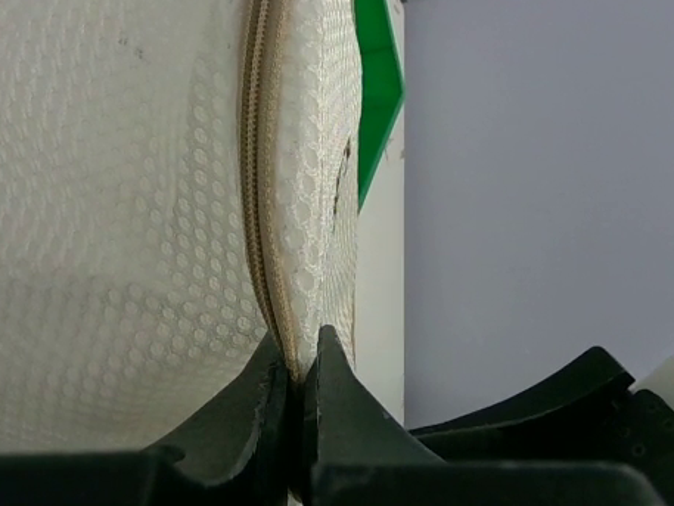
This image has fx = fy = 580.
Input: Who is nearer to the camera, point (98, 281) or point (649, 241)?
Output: Point (98, 281) is closer to the camera.
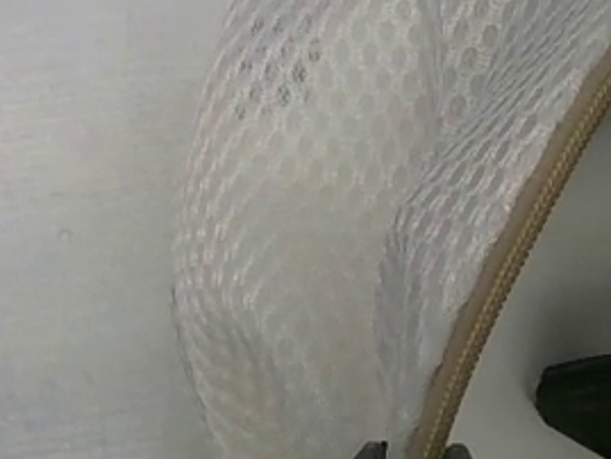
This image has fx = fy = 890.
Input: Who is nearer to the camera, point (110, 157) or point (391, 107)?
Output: Point (391, 107) is closer to the camera.
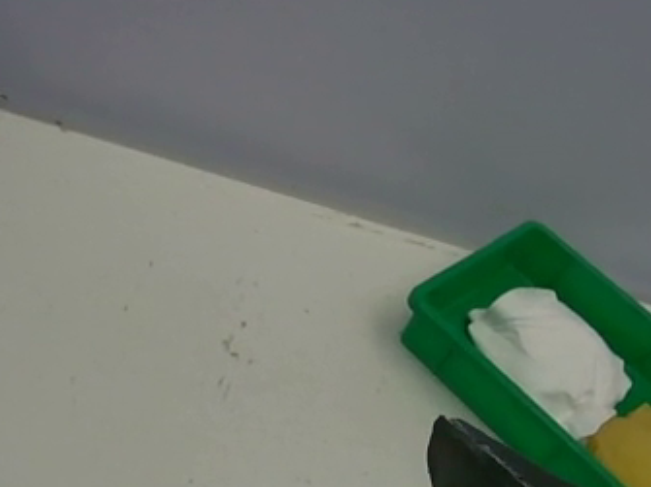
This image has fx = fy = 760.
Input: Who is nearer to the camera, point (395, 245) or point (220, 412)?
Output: Point (220, 412) is closer to the camera.
